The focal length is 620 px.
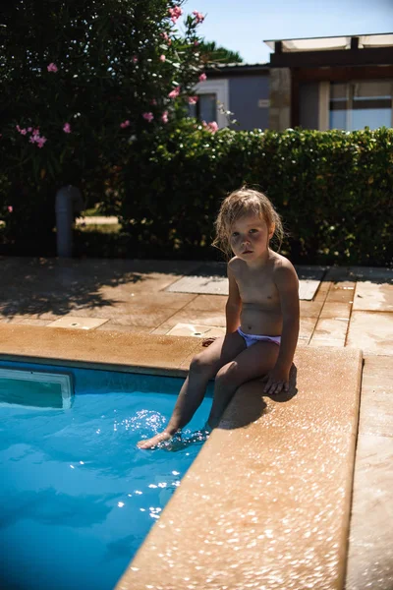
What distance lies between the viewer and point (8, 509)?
8.79 ft

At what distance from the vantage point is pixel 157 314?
509 cm

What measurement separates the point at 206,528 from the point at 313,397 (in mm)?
1193

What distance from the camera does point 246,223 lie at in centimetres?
307

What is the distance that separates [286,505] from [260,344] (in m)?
1.21

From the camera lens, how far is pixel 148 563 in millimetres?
1827

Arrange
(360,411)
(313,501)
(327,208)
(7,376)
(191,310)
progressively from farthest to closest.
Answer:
(327,208) → (191,310) → (7,376) → (360,411) → (313,501)

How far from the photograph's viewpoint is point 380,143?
675 centimetres

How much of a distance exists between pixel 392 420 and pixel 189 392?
1.01 m

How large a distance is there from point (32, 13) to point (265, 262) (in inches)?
213

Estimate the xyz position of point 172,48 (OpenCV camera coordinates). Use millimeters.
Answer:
(-300, -3064, 7723)

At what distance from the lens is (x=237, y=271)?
337 cm

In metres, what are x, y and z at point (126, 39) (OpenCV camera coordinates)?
(-0.83, -3.02, 7.34)

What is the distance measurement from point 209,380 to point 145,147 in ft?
15.7

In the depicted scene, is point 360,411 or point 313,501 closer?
point 313,501

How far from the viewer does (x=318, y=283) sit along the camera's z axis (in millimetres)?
6148

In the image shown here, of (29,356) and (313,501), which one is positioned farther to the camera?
(29,356)

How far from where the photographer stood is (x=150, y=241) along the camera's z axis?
802 cm

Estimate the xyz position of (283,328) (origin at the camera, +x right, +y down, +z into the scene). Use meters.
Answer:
(0.44, 0.17, 3.13)

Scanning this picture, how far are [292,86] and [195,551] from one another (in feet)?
34.4

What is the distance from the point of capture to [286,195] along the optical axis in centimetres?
697

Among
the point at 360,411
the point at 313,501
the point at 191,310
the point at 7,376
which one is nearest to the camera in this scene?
the point at 313,501

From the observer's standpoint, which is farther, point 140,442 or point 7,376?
point 7,376
